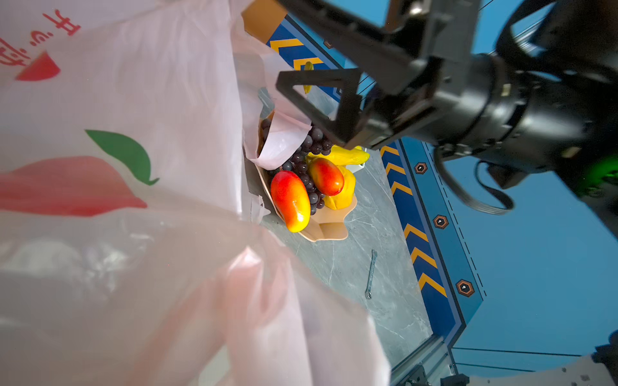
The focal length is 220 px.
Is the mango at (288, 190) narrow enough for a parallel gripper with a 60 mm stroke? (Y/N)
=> Y
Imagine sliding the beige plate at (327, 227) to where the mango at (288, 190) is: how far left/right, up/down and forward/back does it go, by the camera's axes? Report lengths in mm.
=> 65 mm to the left / 64 mm up / 110 mm back
